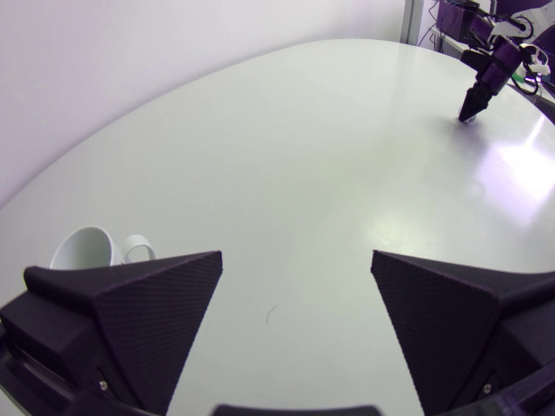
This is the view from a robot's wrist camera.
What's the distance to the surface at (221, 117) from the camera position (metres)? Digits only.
0.466
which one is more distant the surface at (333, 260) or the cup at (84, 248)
surface at (333, 260)
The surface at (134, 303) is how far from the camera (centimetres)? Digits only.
5.7
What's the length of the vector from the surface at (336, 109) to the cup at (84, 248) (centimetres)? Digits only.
45.2
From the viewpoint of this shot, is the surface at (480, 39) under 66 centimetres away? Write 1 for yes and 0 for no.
1
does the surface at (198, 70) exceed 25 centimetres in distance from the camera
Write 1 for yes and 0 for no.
1
